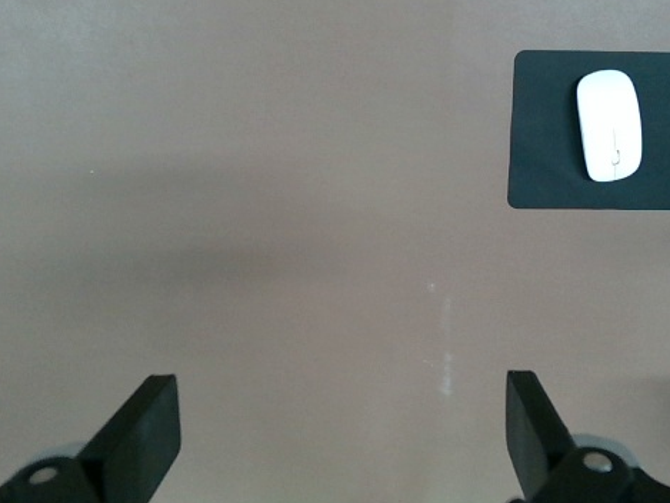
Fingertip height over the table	40.7 centimeters.
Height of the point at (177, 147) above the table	0.0 centimeters.
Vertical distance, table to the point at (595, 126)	1.8 centimeters.
